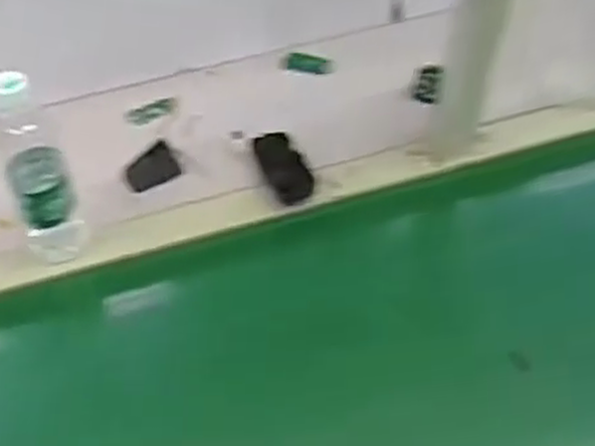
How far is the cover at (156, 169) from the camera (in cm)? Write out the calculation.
Edges: (126, 182), (174, 154)
Actual size ~ 6.6 cm
Apparent size = sqrt((174 - 126)**2 + (182 - 154)**2) = 56 px
Focal length ~ 790 px
Depth = focal length * actual size / apparent size = 790 * 6.6 / 56 = 93.1 cm
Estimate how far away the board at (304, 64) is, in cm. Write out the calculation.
Edges: (282, 59), (332, 67)
Actual size ~ 6.8 cm
Apparent size = sqrt((332 - 282)**2 + (67 - 59)**2) = 51 px
Depth = focal length * actual size / apparent size = 790 * 6.8 / 51 = 105.3 cm
